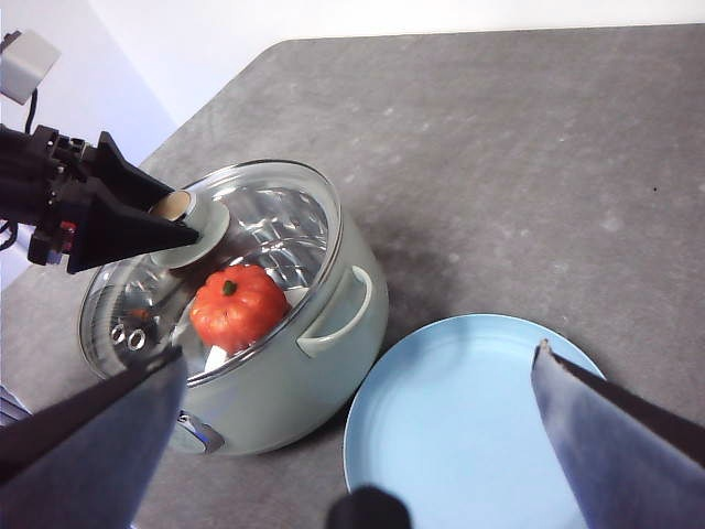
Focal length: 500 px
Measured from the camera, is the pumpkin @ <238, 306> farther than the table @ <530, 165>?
No

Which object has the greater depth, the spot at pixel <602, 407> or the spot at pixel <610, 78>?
spot at pixel <610, 78>

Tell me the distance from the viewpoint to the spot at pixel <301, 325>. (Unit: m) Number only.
0.347

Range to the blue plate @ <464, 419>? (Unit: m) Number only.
0.391

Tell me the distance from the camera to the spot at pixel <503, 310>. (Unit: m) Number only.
0.443

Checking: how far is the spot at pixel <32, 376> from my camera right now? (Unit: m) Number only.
0.623

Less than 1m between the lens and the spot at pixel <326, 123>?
Yes

